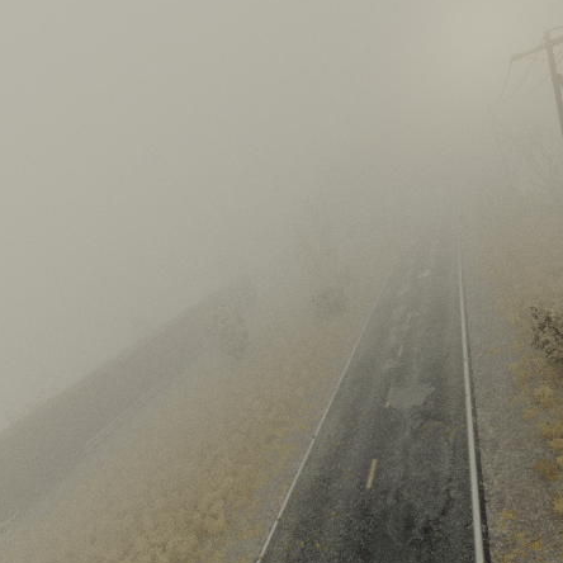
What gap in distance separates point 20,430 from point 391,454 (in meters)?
24.5

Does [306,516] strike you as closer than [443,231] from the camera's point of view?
Yes

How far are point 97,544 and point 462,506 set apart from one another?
1737cm

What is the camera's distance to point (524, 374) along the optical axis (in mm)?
15870

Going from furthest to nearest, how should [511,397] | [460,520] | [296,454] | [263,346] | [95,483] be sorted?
[263,346], [95,483], [296,454], [511,397], [460,520]

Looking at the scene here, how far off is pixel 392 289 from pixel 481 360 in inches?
701

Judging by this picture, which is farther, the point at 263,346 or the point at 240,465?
the point at 263,346

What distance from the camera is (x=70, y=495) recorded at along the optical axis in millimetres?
25622

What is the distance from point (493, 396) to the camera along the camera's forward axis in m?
16.1

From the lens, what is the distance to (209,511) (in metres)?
17.1

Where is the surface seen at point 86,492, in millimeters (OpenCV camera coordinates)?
(-12439, 13617, 25496)

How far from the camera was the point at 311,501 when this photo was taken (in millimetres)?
14727

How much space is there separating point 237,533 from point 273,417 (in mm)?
7890

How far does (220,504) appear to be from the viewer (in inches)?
666

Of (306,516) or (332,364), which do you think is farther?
(332,364)

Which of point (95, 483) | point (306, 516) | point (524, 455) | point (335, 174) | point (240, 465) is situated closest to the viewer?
point (524, 455)

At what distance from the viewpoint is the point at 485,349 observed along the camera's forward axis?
1987 cm

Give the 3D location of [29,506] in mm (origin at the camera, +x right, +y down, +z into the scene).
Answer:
(-16465, 14847, 26167)

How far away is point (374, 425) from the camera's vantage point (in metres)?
17.5

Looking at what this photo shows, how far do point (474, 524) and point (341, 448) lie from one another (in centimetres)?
686
